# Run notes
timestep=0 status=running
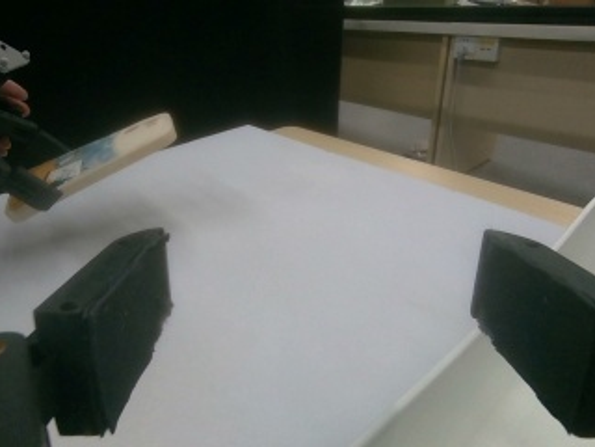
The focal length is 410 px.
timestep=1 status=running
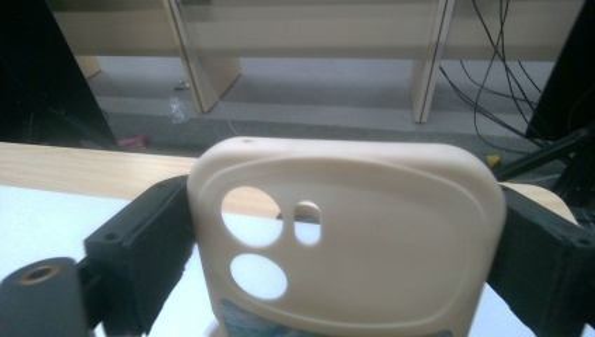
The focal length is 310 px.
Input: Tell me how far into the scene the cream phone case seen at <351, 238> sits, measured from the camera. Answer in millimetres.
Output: 69mm
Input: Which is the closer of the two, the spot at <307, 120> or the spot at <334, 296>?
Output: The spot at <334, 296>
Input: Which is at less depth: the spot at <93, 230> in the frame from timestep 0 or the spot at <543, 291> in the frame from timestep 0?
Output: The spot at <543, 291> in the frame from timestep 0
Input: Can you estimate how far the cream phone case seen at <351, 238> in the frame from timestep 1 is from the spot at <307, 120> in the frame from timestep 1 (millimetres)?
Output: 1606mm
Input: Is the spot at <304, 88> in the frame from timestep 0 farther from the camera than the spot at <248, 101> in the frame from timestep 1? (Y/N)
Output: N
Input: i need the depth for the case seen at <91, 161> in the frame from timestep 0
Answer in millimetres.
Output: 368mm
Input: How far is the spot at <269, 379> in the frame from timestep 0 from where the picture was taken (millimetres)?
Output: 250mm
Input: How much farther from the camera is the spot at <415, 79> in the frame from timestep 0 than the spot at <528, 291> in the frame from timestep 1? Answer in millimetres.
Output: 1738mm
